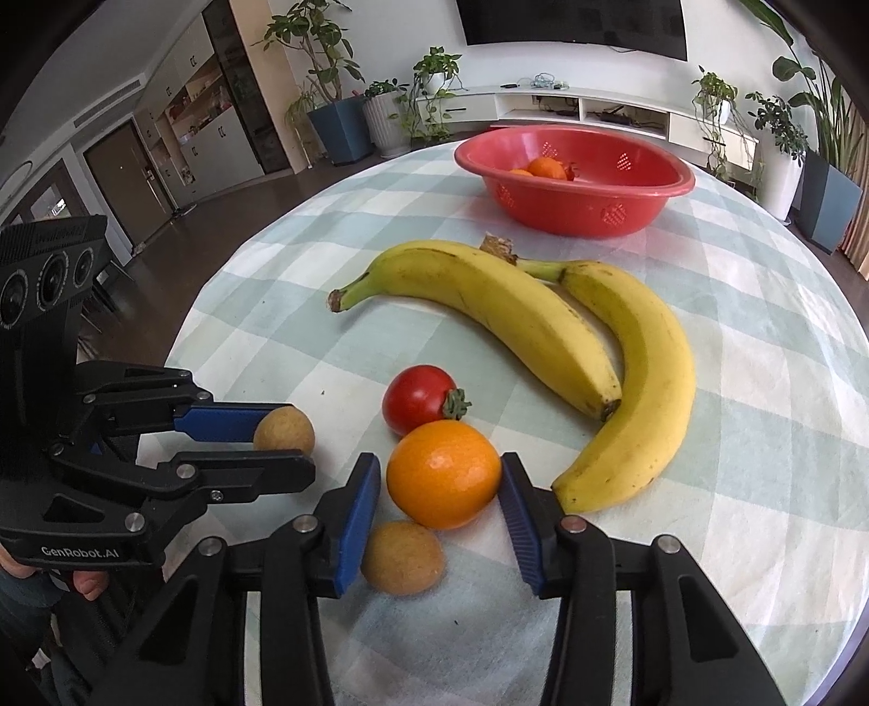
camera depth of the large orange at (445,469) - 10 cm
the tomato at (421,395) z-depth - 13 cm
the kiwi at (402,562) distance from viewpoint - 9 cm
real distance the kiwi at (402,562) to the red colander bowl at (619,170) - 35 cm
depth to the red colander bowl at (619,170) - 24 cm
